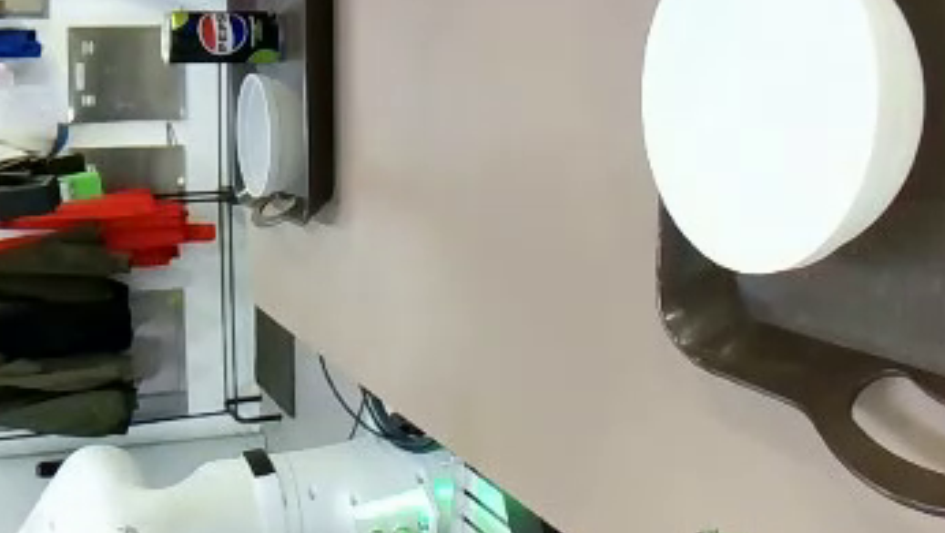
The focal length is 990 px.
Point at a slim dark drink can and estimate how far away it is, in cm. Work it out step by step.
Pixel: (192, 39)
Opposite edges: (162, 36), (277, 36)
Size in pixels = 277 - 162 = 115 px
Actual size: about 11.4 cm
Distance from the camera = focal length * actual size / size in pixels = 990 * 11.4 / 115 = 98.1 cm
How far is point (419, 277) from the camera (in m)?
0.69
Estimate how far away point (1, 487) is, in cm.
413.6
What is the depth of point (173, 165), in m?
4.24
